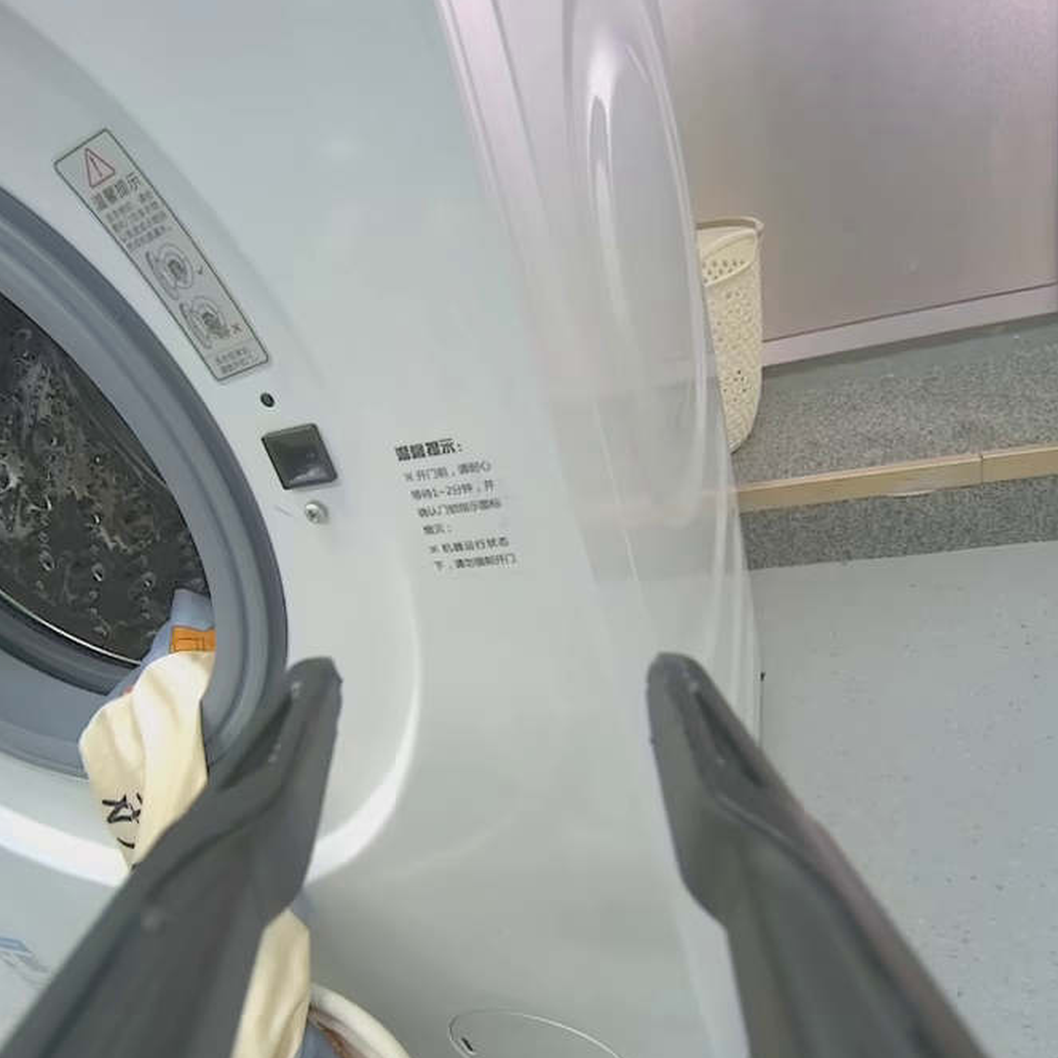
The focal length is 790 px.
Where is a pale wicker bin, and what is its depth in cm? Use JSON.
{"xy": [731, 311], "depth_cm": 86.4}
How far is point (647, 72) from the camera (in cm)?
39.4
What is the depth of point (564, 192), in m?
0.25
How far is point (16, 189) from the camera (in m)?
0.25
